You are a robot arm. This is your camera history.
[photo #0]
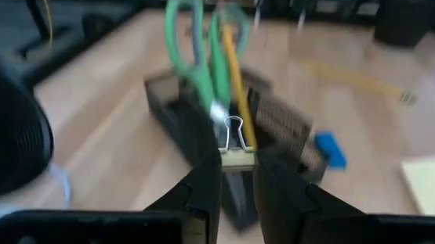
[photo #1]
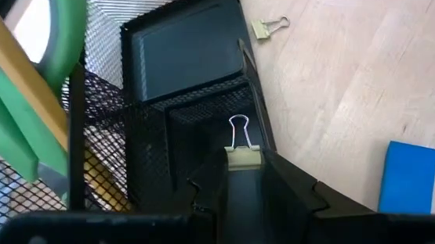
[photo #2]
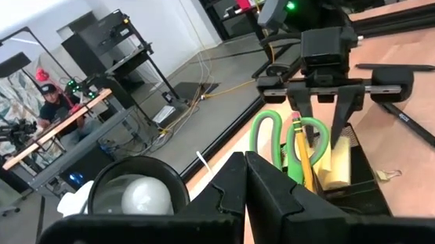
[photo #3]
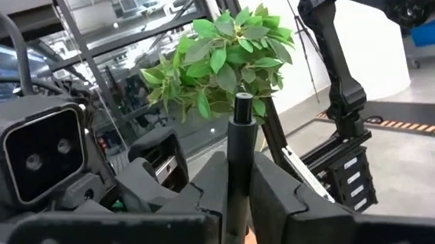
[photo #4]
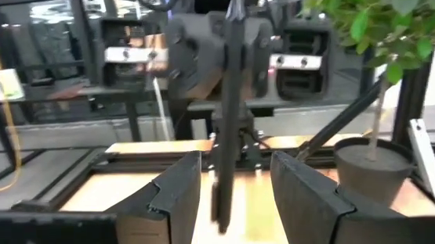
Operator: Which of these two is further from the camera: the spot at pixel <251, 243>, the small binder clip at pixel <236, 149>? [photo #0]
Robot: spot at pixel <251, 243>
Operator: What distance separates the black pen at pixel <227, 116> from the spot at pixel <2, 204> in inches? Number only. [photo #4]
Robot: 102.7
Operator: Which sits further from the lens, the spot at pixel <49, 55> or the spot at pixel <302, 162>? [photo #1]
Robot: spot at pixel <302, 162>
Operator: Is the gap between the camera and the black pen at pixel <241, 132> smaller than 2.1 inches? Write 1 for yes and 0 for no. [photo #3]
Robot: 0
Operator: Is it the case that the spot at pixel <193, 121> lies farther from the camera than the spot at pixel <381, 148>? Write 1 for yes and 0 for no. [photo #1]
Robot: 1
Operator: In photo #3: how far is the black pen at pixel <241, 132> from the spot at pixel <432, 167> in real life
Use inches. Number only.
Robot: 87.4
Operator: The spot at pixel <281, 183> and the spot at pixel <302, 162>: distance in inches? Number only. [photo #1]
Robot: 3.0
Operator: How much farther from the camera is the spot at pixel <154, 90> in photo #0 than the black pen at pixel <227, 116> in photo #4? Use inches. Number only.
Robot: 7.5
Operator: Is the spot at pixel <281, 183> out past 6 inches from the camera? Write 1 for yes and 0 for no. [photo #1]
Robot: 0
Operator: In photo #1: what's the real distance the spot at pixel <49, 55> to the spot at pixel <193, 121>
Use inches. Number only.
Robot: 4.1
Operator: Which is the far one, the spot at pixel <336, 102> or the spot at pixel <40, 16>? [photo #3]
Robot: spot at pixel <40, 16>
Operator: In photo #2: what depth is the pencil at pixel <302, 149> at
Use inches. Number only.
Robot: 9.7
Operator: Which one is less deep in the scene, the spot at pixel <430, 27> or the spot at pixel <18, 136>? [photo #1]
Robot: spot at pixel <18, 136>
